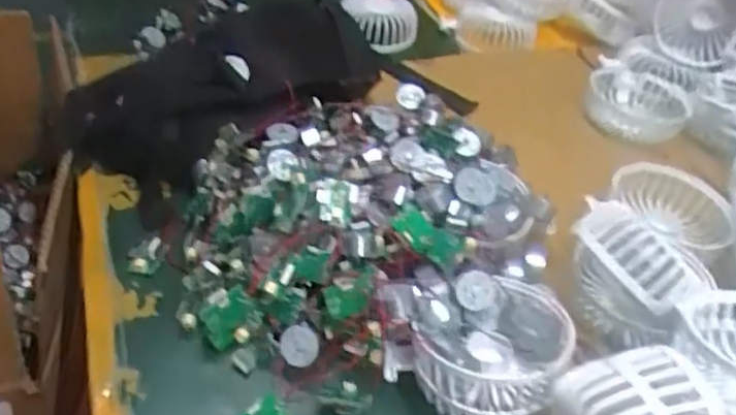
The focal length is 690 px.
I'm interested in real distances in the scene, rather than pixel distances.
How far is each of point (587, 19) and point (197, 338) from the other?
0.597 meters

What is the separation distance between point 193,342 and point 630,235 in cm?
27.7

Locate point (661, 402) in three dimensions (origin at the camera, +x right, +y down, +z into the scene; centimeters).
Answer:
(13.5, 9.0, 34.1)

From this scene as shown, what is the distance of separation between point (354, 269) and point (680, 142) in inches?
15.29

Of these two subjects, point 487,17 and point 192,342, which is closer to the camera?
point 192,342

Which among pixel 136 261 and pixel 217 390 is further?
pixel 136 261

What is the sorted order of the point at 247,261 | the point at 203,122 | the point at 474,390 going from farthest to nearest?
the point at 203,122 > the point at 247,261 > the point at 474,390

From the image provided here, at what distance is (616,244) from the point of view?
17.21 inches

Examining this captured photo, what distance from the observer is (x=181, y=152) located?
1.777 ft

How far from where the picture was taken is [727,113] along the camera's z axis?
0.634m

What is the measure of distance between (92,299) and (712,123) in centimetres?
55.0

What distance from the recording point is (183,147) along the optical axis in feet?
1.765

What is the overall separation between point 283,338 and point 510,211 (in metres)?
0.186

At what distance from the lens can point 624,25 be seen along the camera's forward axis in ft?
2.585

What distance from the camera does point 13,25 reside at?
67.6cm

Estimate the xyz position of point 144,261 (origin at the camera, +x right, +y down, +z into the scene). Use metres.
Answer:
(-0.154, 0.037, 0.458)

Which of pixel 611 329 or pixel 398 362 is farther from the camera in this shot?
pixel 611 329

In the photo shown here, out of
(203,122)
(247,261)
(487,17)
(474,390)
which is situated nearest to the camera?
(474,390)

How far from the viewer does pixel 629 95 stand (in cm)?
70.2

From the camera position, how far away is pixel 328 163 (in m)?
0.485

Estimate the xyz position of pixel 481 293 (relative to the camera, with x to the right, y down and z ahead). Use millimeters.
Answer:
(67, 52, 432)

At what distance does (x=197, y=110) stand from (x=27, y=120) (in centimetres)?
33.9

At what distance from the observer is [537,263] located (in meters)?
0.493
